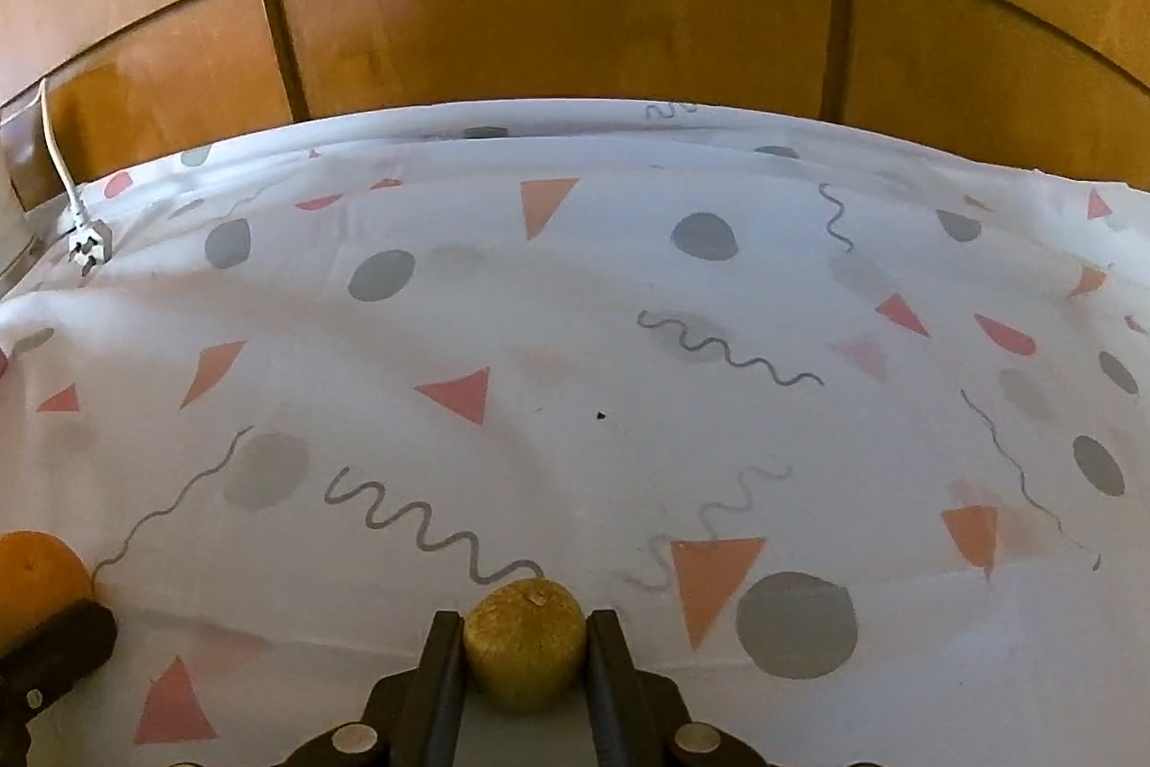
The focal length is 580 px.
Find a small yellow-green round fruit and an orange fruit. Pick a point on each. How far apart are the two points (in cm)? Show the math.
Small yellow-green round fruit: pixel (523, 638), depth ~ 10.6 cm
Orange fruit: pixel (42, 583), depth ~ 11.3 cm
Gap in the image plane ~ 12.8 cm
Depth gap = 11.3 - 10.6 = 0.7 cm
Straight-line distance = sqrt(gap in the image plane**2 + depth gap**2) = sqrt(12.8**2 + 0.7**2) = 12.8 cm
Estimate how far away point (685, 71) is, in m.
0.300
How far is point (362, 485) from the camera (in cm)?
16.0
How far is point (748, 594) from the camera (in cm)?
12.8
